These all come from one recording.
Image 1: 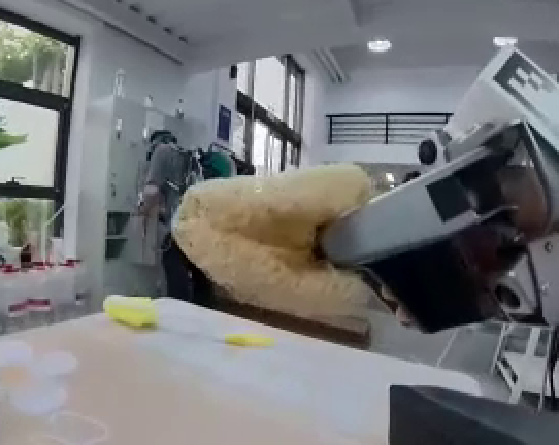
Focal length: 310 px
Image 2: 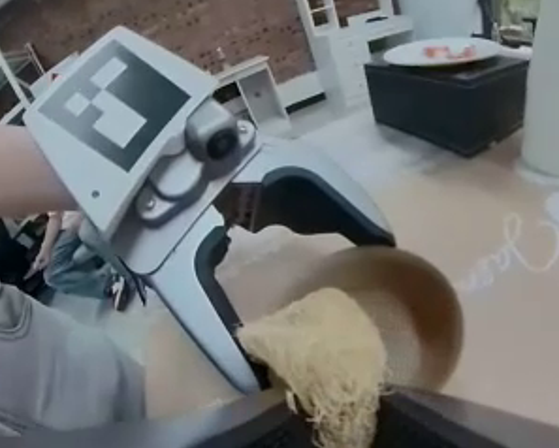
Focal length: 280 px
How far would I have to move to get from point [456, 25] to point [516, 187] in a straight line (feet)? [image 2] 10.9
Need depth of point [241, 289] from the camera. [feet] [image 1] 0.4
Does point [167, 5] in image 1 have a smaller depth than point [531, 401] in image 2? no
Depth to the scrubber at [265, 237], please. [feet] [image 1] 0.5
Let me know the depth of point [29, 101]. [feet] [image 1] 6.7
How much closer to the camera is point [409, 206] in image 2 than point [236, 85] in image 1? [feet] 13.9
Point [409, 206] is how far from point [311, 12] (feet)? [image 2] 10.7
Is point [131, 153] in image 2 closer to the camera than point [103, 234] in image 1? yes
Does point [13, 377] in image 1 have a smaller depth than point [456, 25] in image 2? yes
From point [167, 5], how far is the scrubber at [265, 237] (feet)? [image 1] 11.0
